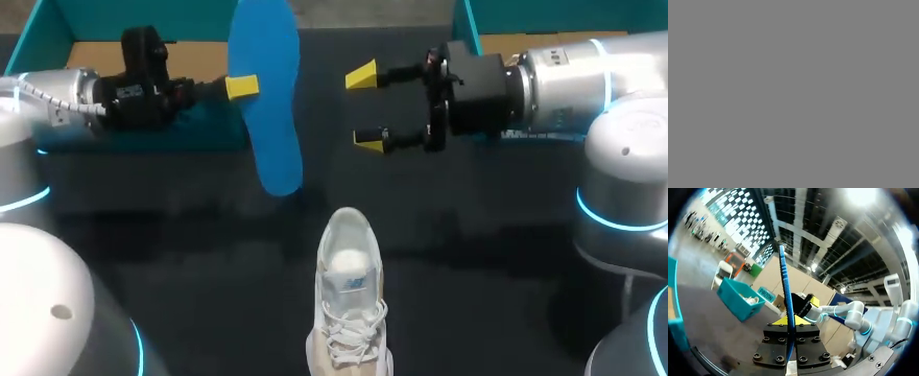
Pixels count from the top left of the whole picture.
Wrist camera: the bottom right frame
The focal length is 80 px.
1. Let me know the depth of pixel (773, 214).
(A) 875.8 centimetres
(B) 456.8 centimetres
(B) 456.8 centimetres
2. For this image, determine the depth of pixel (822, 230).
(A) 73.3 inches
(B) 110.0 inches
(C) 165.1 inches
(C) 165.1 inches
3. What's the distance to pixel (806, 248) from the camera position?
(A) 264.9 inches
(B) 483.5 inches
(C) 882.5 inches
(A) 264.9 inches
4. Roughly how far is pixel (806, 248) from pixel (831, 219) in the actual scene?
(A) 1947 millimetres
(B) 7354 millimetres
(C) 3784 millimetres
(C) 3784 millimetres
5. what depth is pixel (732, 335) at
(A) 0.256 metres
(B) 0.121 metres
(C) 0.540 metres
(A) 0.256 metres
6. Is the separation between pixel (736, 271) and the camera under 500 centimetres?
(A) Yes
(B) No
(A) Yes
